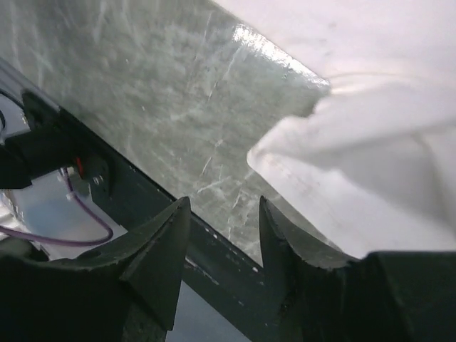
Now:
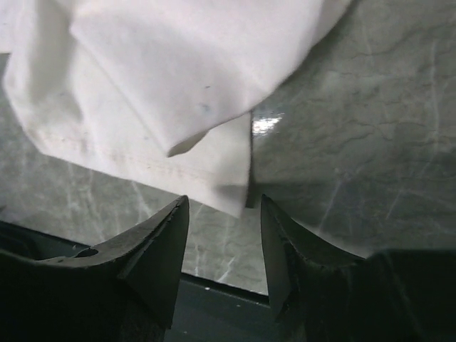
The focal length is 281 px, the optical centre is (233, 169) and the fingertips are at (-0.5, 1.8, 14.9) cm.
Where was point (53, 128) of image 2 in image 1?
[287, 160]
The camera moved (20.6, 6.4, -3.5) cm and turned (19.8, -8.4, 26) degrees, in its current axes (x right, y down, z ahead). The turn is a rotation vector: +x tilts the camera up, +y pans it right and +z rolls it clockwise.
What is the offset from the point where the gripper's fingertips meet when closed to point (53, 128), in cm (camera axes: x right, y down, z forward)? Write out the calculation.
Same point in image 1: (287, 160)
Lens distortion: small
Corrected for the turn = (287, 160) rotated by (-19.8, 8.4, -26) degrees = (345, 223)
Disparity in x = 345 - 53 = 292 px
Pixels from centre = 345 - 233 = 112 px
Depth = (focal length * move right - pixels from centre * move ahead) / disparity = (281 * 20.6 - 112 * (-3.5)) / 292 = (5788.6 - (-392)) / 292 = 6180.6 / 292 = 21.2 cm
Right of the camera ≈ -13.8 cm
Down from the camera ≈ -3.1 cm
Offset = (right, down, depth) - fingertips = (-13.8, -3.1, 21.2) - (-0.5, 1.8, 14.9) = (-13.3, -4.9, 6.3) cm
Would the fingertips close on that exact spot? no
